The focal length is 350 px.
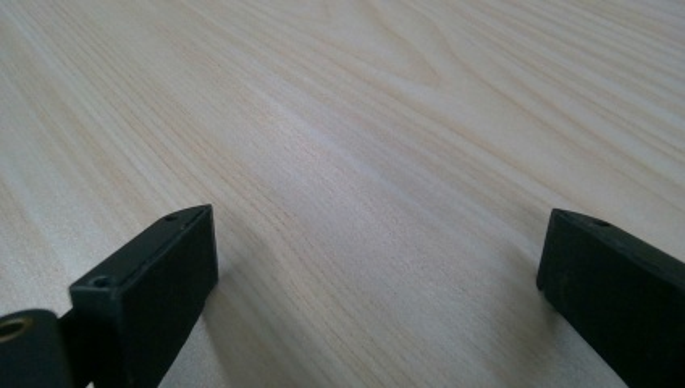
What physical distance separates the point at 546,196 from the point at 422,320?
0.06 m

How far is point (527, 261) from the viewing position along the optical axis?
0.10 metres

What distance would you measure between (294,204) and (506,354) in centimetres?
7.3

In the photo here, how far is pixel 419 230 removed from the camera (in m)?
0.11

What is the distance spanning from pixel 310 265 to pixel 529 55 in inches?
4.70

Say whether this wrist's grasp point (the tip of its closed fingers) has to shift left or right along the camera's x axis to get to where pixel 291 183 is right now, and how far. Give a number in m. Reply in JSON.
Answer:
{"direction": "left", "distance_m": 0.025}

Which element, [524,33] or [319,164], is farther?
[524,33]

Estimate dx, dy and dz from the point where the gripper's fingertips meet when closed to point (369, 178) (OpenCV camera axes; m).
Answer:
(0.000, -0.014, 0.003)

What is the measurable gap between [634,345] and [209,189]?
0.367 ft

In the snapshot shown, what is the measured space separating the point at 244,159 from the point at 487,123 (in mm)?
86

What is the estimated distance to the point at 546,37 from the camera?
144 millimetres

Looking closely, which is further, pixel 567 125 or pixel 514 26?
pixel 514 26

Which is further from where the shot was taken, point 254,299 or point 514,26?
point 514,26

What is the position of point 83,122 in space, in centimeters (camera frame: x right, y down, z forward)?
(-9.4, -2.7, 12.7)

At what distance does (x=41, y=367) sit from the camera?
46 mm

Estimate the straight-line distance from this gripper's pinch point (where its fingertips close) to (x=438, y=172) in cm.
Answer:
2.8

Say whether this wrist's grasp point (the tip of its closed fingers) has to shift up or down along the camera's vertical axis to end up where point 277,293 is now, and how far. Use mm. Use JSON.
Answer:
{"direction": "down", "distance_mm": 20}

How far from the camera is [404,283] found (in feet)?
0.33

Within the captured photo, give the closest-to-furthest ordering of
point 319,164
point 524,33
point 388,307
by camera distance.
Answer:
point 388,307
point 319,164
point 524,33

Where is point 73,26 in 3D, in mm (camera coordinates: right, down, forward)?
(-115, -72, 150)

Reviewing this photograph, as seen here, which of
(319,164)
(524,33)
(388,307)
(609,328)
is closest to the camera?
(609,328)

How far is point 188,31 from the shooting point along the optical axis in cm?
14.7

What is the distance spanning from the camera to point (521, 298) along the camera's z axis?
0.320ft

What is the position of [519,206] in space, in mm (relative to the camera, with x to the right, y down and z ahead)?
(56, 4, 110)

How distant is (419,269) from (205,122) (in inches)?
3.51

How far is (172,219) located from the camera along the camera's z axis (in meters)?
0.08

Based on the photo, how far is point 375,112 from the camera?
0.416ft
